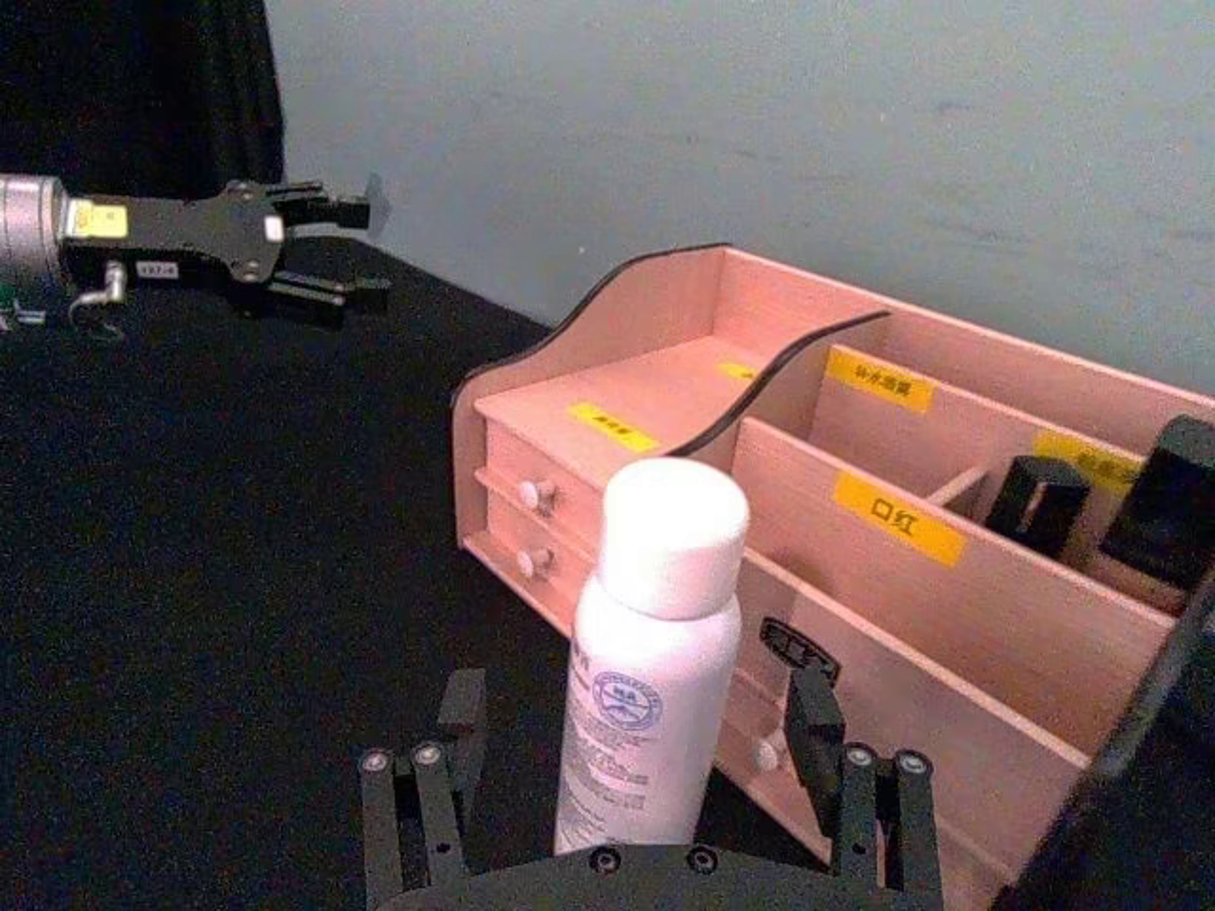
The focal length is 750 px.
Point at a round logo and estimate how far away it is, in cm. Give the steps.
Position in the image: (627, 701)
Endpoints: (592, 690), (659, 716)
Size in the image = sqrt((659 - 592)^2 + (716 - 690)^2) = 72 px
Real size ≈ 1.8 cm
Depth = focal length * real size / size in the image = 750 * 1.8 / 72 = 18.8 cm
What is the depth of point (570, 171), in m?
0.61
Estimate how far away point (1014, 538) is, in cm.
25.8
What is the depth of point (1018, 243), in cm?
39.5
